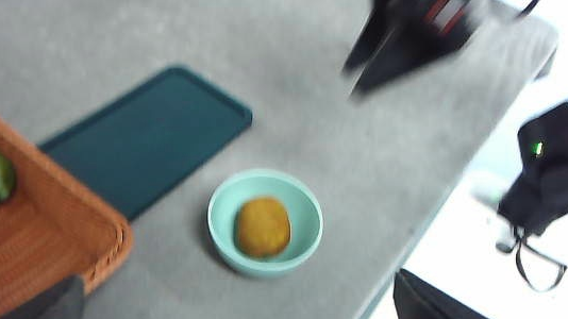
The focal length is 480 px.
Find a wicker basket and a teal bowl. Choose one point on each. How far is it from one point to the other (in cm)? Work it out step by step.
Wicker basket: pixel (54, 232), depth ≈ 51.9 cm
Teal bowl: pixel (252, 184), depth ≈ 54.3 cm
Difference across the image ≈ 21.8 cm
Depth difference = 54.3 − 51.9 = 2.4 cm
Total distance = √(difference across the image² + depth difference²) = √(21.8² + 2.4²) = 21.9 cm
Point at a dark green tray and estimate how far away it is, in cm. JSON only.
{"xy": [137, 147], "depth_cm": 61.6}
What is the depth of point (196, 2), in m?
0.84
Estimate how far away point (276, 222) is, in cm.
51.3
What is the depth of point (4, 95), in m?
0.66
